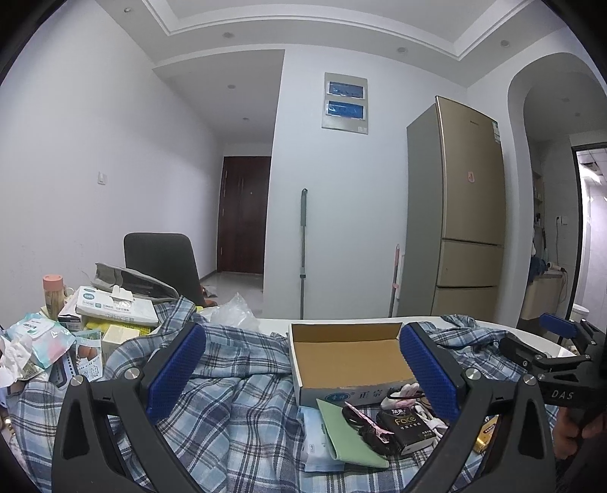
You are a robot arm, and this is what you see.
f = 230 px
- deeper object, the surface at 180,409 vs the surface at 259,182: the surface at 259,182
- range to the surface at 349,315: 5.1 feet
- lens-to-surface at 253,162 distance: 12.8 feet
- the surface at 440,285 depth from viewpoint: 3.4 feet
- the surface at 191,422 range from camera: 0.6 feet
